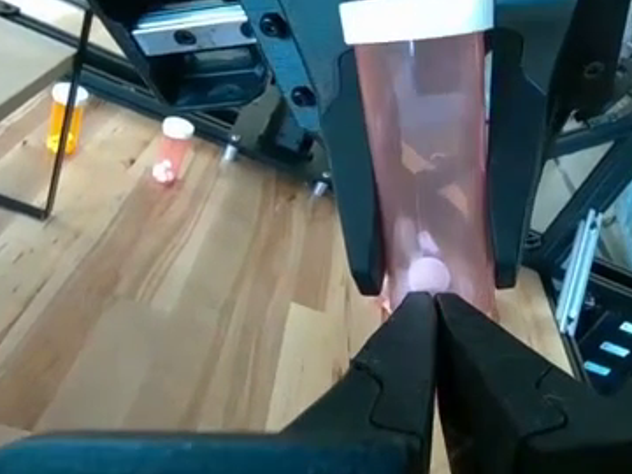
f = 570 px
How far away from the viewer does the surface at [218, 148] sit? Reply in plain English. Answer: The surface at [218, 148] sits about 64.1 cm away.
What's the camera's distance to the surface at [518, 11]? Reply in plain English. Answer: About 12.7 cm.
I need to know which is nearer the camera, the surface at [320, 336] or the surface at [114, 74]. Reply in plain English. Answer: Going with the surface at [320, 336].
